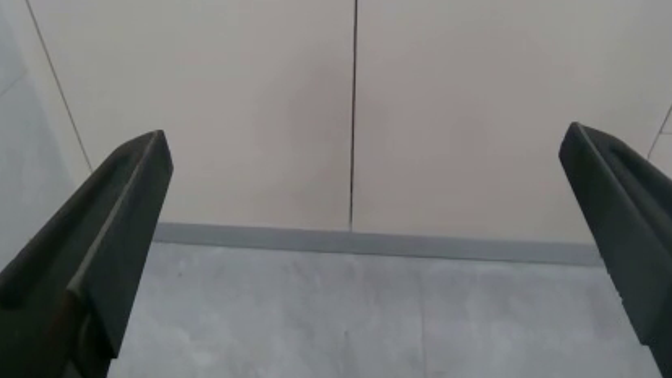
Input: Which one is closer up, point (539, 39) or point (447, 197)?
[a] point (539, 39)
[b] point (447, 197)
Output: a
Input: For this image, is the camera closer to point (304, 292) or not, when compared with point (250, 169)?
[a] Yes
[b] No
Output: b
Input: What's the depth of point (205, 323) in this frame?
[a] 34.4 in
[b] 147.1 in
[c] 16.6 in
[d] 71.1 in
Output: a
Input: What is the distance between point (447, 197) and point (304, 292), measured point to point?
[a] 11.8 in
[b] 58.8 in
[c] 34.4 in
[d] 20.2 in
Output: a
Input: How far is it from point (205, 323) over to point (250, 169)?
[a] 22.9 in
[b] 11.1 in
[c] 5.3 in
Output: b
